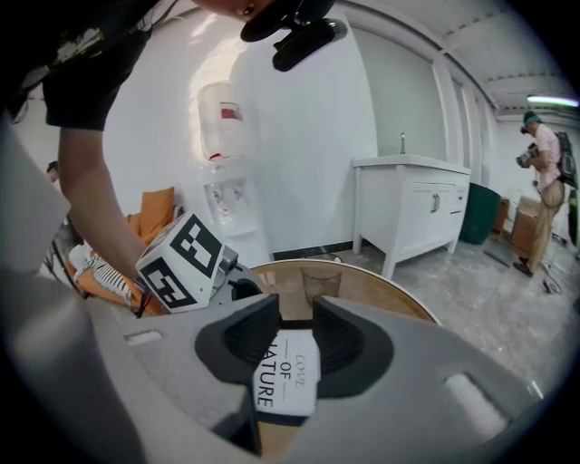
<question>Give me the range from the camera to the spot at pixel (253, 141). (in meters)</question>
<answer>0.807 meters</answer>
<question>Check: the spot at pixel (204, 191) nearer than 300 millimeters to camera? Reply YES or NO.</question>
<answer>NO</answer>
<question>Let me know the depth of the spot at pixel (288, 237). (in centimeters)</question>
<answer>116.0 centimeters</answer>
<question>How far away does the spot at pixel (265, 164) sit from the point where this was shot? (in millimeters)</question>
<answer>917 millimeters</answer>
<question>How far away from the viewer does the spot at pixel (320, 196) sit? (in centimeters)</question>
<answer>104.4 centimeters</answer>
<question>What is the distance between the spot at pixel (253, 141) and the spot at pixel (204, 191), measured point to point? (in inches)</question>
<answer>18.4 inches</answer>
